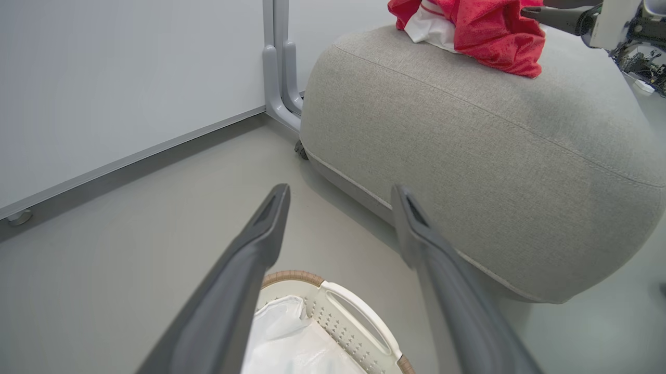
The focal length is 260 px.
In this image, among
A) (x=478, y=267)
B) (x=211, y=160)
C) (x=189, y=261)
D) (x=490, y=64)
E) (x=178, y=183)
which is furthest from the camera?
(x=211, y=160)

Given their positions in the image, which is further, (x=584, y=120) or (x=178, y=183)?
(x=178, y=183)

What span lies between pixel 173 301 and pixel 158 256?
99 mm

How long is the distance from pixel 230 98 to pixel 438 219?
0.560m

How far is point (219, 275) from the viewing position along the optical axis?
73 millimetres

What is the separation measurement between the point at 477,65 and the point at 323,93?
0.244 meters

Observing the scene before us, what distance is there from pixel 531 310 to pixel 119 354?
2.337 feet

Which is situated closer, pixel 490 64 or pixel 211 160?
pixel 490 64

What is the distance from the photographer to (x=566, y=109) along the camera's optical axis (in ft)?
1.007

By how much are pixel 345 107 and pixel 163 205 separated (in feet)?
1.447

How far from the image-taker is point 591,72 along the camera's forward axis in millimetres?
405

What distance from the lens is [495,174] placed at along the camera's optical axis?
12.77 inches

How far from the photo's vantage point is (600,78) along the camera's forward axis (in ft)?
1.286

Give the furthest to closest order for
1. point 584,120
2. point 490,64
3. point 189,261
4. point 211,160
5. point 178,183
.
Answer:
point 211,160, point 178,183, point 189,261, point 490,64, point 584,120

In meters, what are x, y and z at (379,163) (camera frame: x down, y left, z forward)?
(-0.057, -0.076, 0.425)

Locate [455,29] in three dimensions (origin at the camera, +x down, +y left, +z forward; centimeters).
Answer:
(-23.8, -16.9, 34.5)

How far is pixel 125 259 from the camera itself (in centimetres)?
44.1

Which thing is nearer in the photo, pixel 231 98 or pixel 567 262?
pixel 567 262

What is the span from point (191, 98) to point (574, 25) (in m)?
0.659

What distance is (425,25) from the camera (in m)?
0.382

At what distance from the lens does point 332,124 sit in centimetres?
45.4

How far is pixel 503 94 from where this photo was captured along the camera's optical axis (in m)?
0.326

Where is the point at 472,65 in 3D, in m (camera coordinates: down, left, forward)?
(-0.193, -0.200, 0.358)
